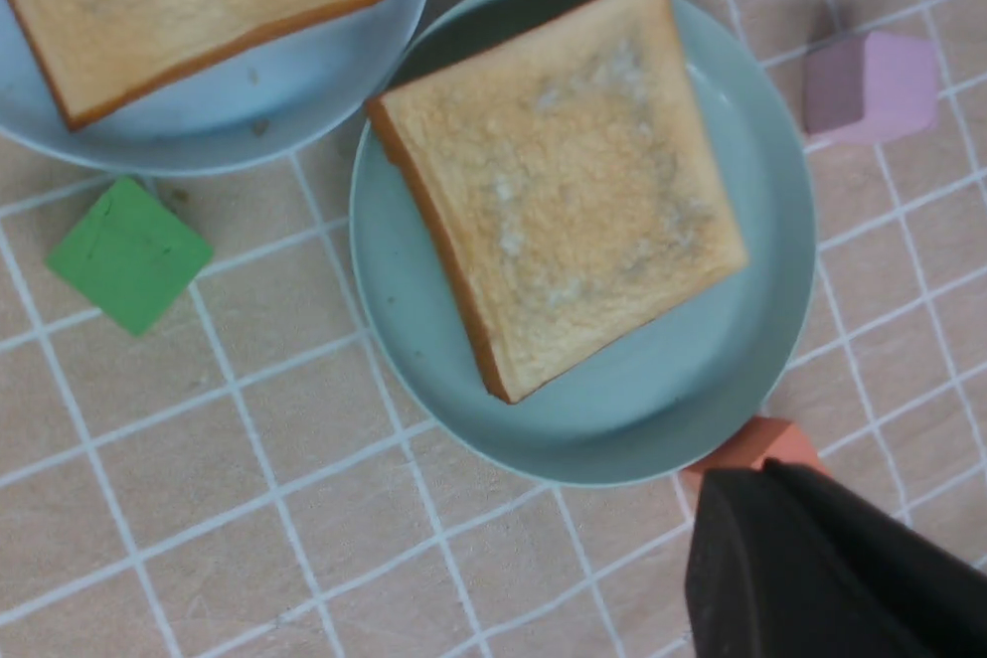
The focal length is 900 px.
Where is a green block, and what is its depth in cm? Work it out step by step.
Pixel: (131, 253)
Opposite edges: (83, 215), (176, 298)
Span in pixels = sqrt((176 - 83)^2 + (298 - 215)^2) = 125 px
Real span: about 3.6 cm
Distance = focal length * real span / span in pixels = 900 * 3.6 / 125 = 25.9 cm
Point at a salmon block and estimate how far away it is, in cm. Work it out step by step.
Pixel: (762, 444)
Opposite edges: (679, 476), (810, 441)
Span in pixels = sqrt((810 - 679)^2 + (476 - 441)^2) = 136 px
Real span: about 4.9 cm
Distance = focal length * real span / span in pixels = 900 * 4.9 / 136 = 32.4 cm
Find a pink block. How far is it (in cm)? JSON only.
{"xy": [871, 87], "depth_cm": 35.0}
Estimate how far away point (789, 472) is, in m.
0.112
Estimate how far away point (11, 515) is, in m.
0.283
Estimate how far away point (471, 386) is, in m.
0.330
